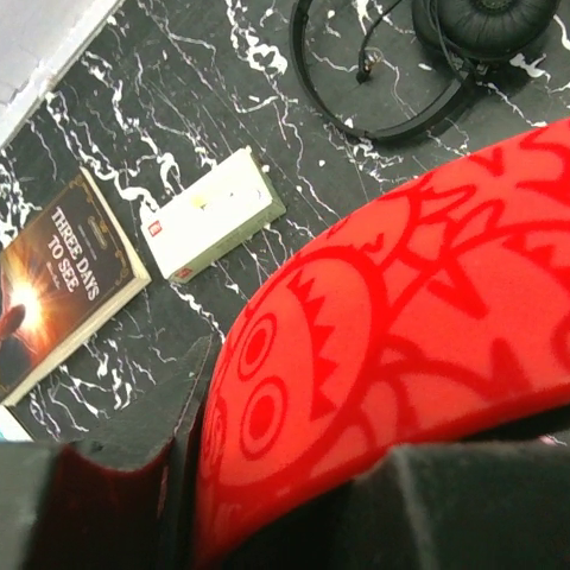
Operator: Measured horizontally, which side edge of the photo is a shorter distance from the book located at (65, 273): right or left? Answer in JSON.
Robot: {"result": "left"}
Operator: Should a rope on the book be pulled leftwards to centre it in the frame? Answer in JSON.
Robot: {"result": "no"}
